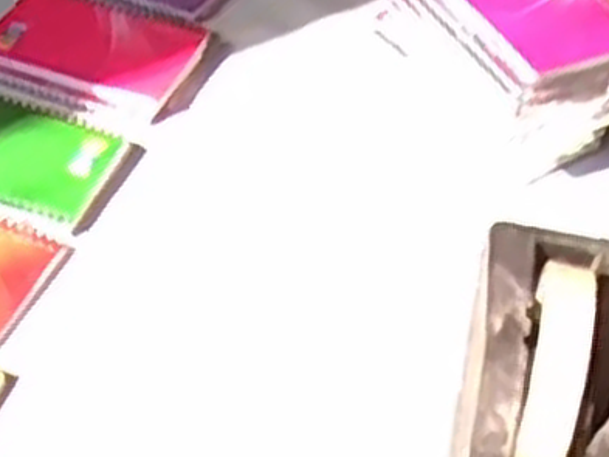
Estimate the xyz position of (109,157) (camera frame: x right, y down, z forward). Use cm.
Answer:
(-11.4, -4.2, 69.7)

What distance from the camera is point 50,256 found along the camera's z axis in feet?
2.123

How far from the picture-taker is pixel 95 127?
727 millimetres

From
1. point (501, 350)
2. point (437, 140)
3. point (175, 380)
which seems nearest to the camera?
point (501, 350)

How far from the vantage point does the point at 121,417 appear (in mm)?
572

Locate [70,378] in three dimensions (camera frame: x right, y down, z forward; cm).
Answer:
(-11.6, 7.5, 59.0)

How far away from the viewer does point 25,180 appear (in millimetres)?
679

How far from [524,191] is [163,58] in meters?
0.239

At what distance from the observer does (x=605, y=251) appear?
57.1 cm

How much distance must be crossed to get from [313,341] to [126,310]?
10.3 centimetres

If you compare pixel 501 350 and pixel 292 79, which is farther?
pixel 292 79

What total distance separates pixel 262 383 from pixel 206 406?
3.0cm

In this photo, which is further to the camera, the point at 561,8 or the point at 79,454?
the point at 561,8

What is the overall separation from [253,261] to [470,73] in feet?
0.521

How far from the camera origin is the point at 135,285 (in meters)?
0.636

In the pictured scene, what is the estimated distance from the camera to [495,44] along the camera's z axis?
2.121ft

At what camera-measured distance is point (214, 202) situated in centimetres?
68.0

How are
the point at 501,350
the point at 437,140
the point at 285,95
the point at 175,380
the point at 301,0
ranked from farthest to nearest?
the point at 301,0 > the point at 285,95 > the point at 437,140 > the point at 175,380 > the point at 501,350

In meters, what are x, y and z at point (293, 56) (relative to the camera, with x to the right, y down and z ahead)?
(-0.007, -0.108, 0.761)

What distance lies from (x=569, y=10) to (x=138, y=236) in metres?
0.270

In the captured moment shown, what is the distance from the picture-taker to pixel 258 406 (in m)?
0.575

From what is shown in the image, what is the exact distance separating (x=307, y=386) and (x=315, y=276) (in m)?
0.071

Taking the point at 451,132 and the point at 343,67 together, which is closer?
the point at 451,132
